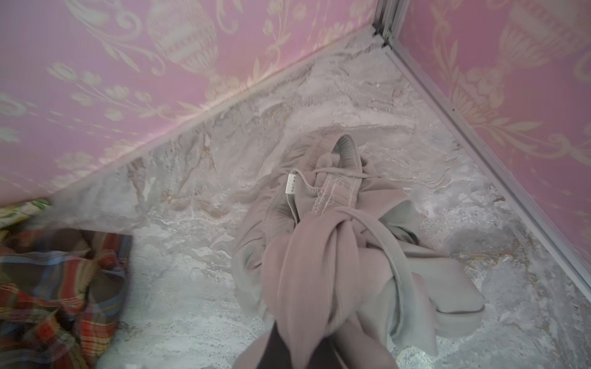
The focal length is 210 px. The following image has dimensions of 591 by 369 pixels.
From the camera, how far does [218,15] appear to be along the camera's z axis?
0.272 meters

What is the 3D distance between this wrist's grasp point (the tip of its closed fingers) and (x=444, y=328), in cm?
20.6

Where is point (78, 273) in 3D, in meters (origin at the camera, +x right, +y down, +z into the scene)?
(-0.267, 0.108, 0.254)

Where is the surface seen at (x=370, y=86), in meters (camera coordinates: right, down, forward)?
(0.119, -0.141, 0.336)

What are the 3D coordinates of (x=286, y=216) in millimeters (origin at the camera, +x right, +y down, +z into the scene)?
(-12, 39, 234)

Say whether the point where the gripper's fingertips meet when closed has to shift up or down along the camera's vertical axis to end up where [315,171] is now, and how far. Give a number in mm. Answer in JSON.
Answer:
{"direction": "up", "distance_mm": 60}

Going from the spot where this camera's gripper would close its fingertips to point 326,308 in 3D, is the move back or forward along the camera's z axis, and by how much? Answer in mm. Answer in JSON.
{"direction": "back", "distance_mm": 17}

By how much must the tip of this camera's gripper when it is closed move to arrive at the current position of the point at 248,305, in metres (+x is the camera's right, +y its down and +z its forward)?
(-0.061, 0.102, 0.175)

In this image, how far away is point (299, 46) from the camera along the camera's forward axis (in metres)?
0.368

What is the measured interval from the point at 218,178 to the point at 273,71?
0.682ft

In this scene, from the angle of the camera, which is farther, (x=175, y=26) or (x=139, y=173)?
(x=139, y=173)

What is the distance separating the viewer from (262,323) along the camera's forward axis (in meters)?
0.266

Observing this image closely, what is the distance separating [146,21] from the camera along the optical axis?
244mm

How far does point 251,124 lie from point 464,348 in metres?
0.392

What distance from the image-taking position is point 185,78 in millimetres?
322

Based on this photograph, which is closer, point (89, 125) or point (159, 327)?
point (159, 327)

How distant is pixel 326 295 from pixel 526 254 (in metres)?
0.310

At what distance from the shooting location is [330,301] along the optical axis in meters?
0.080

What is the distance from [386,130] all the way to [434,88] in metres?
0.151

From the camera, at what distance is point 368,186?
0.260 m

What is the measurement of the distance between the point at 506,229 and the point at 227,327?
370 mm

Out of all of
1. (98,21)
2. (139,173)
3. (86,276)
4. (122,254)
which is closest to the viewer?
(98,21)

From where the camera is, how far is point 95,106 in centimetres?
29.7

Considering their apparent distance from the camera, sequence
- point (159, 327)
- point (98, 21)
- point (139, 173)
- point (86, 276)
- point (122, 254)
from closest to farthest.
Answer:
point (98, 21) → point (86, 276) → point (159, 327) → point (122, 254) → point (139, 173)

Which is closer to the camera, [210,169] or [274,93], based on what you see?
[210,169]

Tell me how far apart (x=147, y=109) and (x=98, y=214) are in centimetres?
18.5

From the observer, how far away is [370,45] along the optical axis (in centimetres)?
35.8
